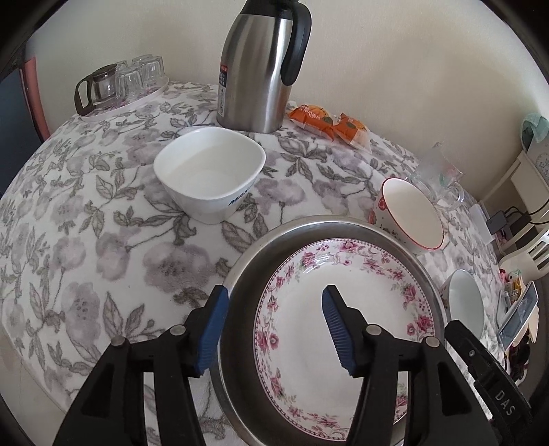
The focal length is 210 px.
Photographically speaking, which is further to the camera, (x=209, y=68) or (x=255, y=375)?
(x=209, y=68)

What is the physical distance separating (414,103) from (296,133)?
0.35 m

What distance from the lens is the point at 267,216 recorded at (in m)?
0.25

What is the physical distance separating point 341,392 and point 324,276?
0.11m

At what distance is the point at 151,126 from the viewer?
30.8cm

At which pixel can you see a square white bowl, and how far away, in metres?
(209,175), 0.262 metres

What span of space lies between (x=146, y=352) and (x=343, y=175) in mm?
337

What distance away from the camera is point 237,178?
26.0 cm

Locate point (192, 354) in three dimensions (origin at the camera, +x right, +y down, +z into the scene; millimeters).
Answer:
(-30, 44, 65)

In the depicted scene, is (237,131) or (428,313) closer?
(428,313)

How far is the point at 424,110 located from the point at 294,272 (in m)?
0.56

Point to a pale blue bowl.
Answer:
(465, 305)

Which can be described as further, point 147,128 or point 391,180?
point 147,128

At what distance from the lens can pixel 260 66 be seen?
23.3 centimetres

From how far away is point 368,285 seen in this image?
0.650 ft

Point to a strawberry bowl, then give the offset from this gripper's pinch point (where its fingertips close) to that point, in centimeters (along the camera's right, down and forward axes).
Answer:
[412, 212], offset (21.5, -7.1, 14.4)

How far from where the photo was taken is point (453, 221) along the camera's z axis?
0.34 m

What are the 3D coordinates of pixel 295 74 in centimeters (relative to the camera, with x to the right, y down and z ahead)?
(2.8, -21.0, 21.4)

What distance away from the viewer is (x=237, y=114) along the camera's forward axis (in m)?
0.30

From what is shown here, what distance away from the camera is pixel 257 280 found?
153mm

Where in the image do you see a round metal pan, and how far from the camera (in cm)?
(309,224), 19.0 cm

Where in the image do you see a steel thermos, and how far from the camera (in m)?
(261, 68), 0.236 m
